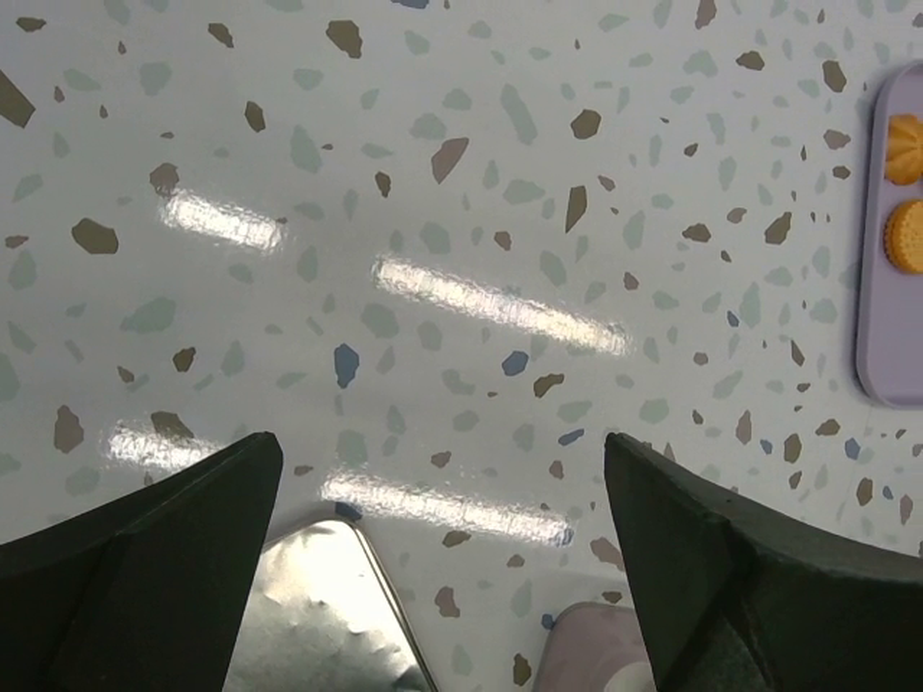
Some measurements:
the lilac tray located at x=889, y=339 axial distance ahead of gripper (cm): 17
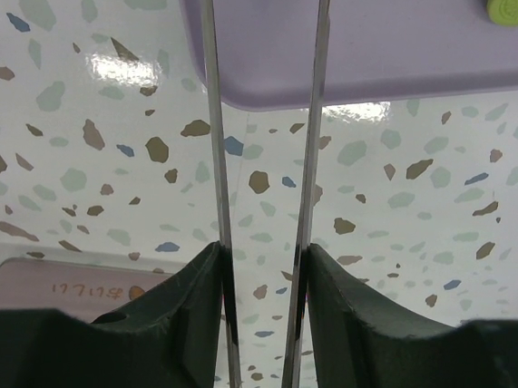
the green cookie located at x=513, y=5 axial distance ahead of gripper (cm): 10
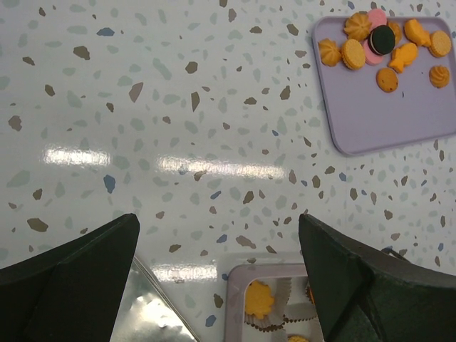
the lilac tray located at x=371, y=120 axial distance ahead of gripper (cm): 28
